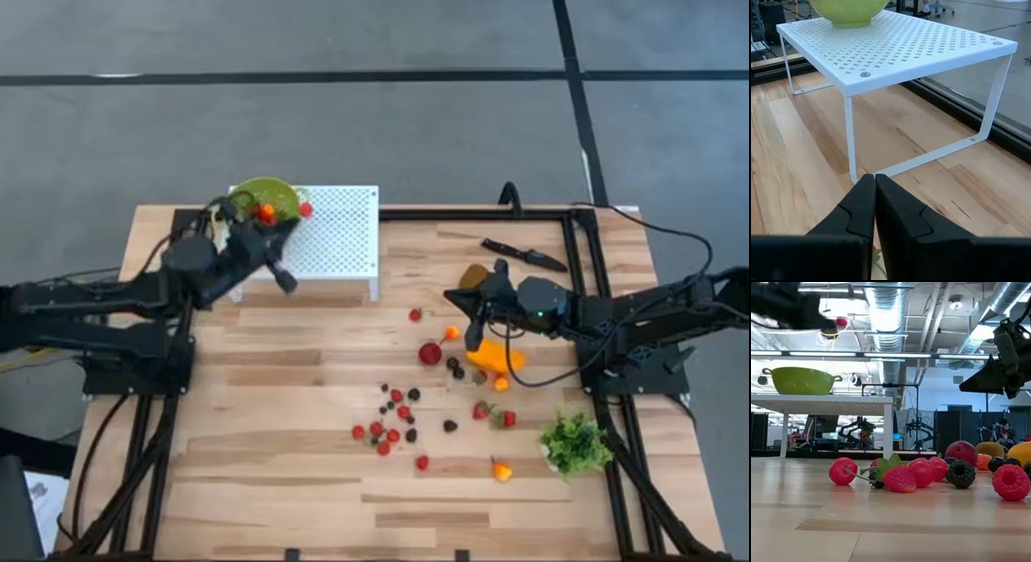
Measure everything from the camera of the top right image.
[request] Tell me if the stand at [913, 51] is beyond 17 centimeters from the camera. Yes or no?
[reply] Yes.
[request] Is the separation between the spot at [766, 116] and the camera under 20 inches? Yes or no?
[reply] Yes.
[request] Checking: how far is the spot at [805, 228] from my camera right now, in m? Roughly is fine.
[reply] 0.26 meters.
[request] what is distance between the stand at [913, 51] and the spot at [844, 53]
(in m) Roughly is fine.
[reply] 0.08 meters.
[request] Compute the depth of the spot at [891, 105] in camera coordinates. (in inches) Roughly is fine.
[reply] 19 inches.
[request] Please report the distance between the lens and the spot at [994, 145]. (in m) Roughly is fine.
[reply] 0.39 meters.
